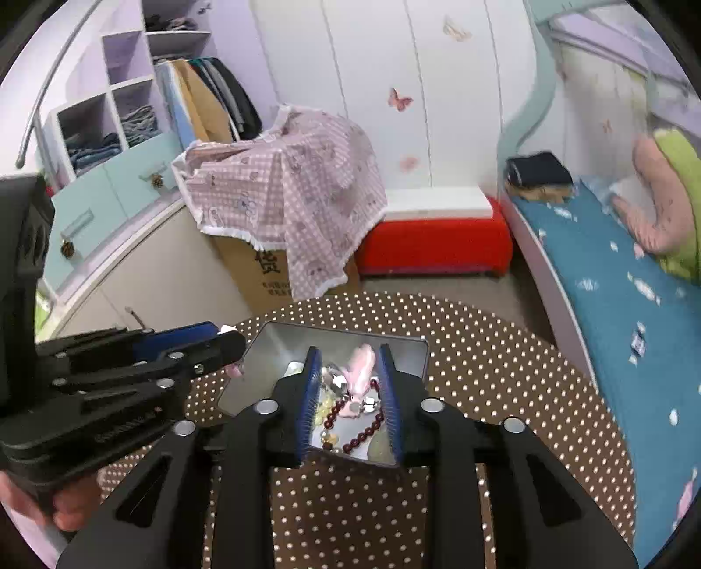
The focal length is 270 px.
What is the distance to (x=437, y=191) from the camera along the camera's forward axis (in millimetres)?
1304

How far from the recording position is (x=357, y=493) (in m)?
0.166

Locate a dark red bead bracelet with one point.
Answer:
(355,431)

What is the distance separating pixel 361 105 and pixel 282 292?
1006mm

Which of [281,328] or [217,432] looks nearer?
[217,432]

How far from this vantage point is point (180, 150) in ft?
2.796

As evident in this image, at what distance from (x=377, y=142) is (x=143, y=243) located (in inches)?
46.42

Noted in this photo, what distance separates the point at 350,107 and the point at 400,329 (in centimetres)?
131.3

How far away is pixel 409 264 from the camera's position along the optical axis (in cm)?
130.8

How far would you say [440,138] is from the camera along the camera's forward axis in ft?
3.847

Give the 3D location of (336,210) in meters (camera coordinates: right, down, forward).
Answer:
(-0.033, -0.301, 0.982)

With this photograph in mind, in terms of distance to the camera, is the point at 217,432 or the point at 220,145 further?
the point at 220,145

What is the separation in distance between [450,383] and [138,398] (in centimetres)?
23.3

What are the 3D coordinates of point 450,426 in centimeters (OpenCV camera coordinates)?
(3.0, 3.9, 6.7)

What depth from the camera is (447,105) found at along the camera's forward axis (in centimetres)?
104.2

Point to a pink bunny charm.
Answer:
[362, 370]

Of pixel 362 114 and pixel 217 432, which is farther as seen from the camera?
pixel 362 114

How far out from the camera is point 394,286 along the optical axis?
1395mm

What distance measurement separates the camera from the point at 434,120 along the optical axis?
111.7 cm
